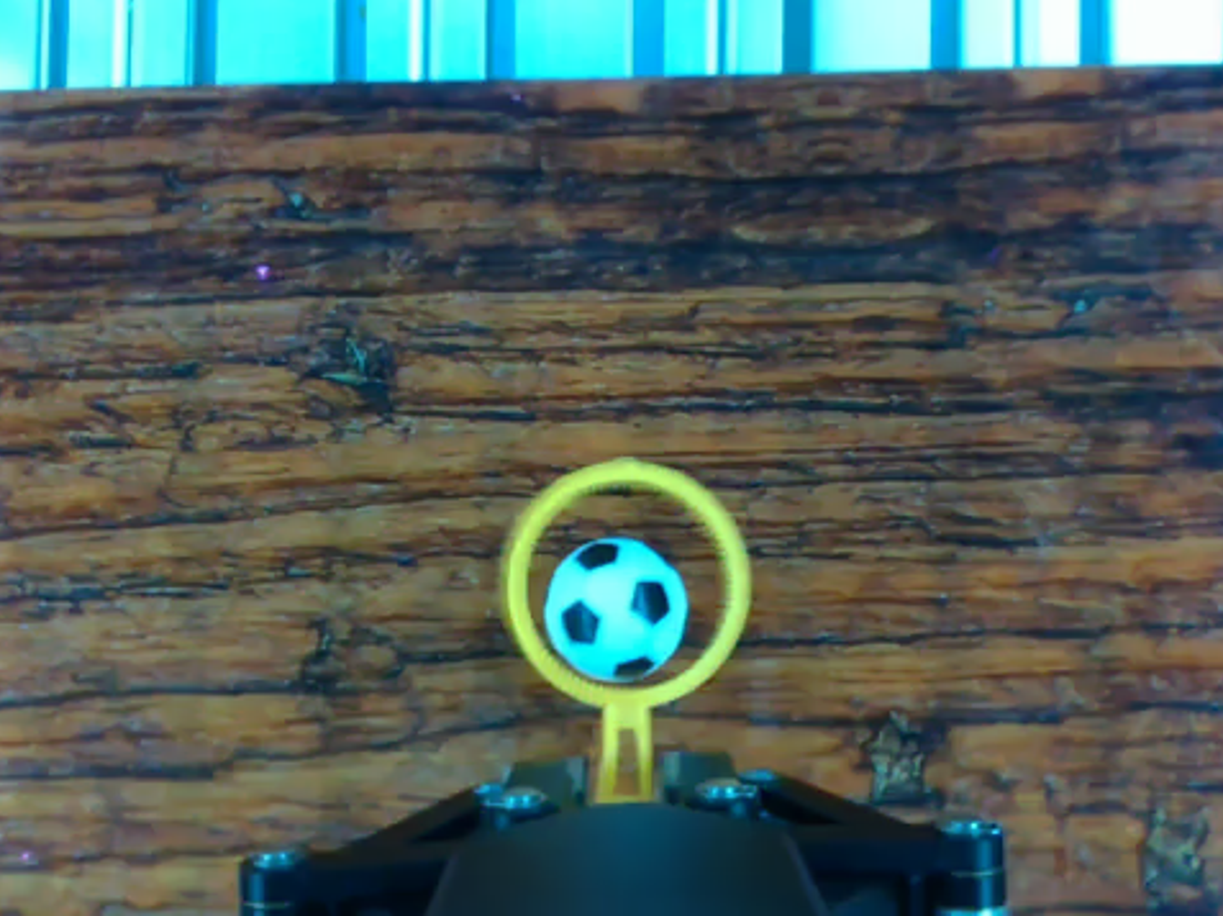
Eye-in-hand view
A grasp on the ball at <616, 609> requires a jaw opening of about 35 mm.
